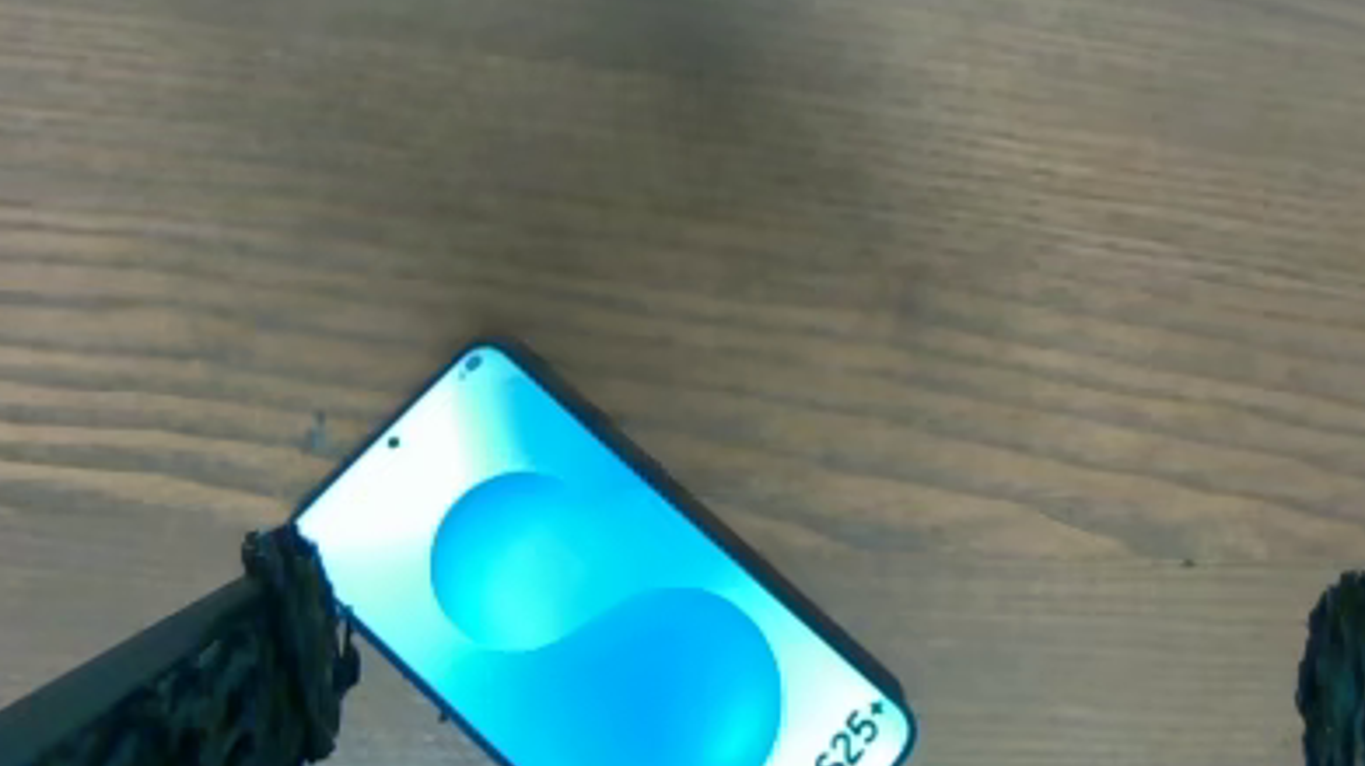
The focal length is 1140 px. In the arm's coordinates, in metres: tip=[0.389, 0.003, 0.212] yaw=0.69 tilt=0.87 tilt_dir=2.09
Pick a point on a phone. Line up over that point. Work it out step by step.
Phone: at (649, 676)
Where the gripper would land: (659, 686)
Gap right in the image ≈ -0.002 m
Gap up in the image ≈ 0.003 m
Image right, in the arm's axes = (cos(yaw), sin(yaw)) = (cos(0.69), sin(0.69)) = (0.771, 0.637)
Image up, in the arm's axes = (-sin(yaw), cos(yaw)) = (-0.637, 0.771)
Move = gap right × image right + gap up × image up = -0.002 × (0.771, 0.637) + 0.003 × (-0.637, 0.771) = (-0.003, 0.001) m
Target = tip + move = (0.389, 0.003) + (-0.003, 0.001) = (0.386, 0.004) m
Length of the move = √((-0.003)² + 0.001²) = 0.003 m
Lined up before the move (within 0.02 m)? 0.003 < 0.02, so yes
